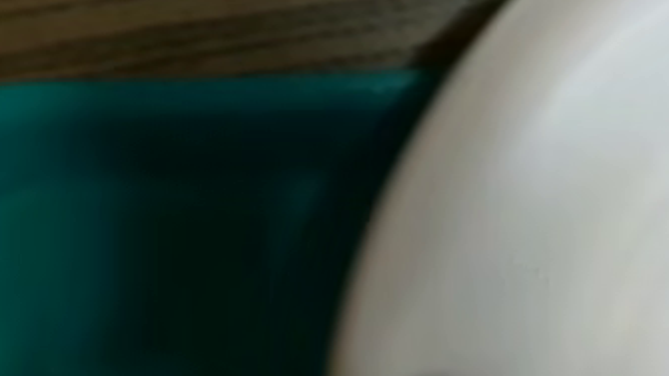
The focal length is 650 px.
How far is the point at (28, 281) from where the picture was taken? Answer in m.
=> The point at (28, 281) sits about 0.117 metres away.
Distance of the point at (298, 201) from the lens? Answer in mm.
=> About 118 millimetres from the camera.
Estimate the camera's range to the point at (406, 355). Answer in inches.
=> 4.0 inches, roughly.
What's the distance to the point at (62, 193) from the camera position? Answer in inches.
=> It's roughly 4.6 inches from the lens.
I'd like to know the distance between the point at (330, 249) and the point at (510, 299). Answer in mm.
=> approx 33 millimetres
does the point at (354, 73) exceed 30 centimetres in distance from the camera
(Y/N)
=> N
